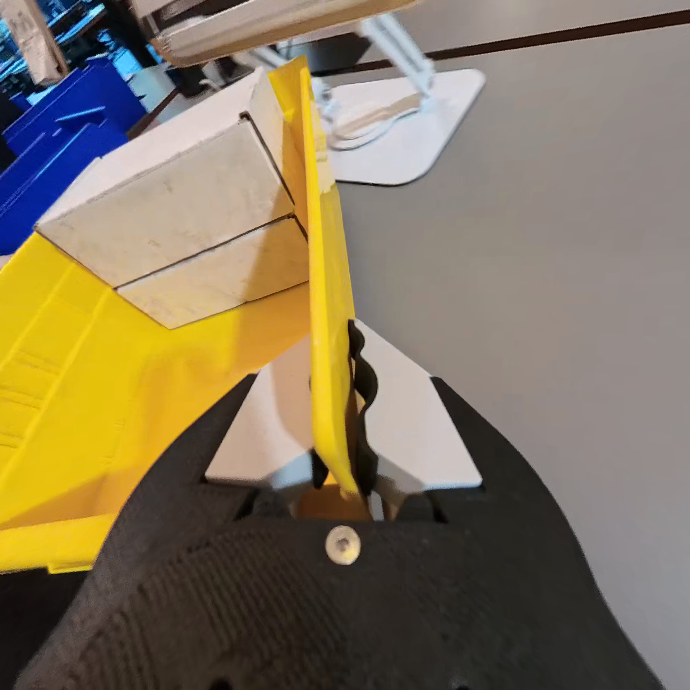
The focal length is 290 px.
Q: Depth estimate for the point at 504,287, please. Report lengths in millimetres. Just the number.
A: 197
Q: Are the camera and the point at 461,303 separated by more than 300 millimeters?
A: no
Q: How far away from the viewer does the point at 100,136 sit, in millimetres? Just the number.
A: 428
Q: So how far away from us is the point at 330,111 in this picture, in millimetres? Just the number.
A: 368
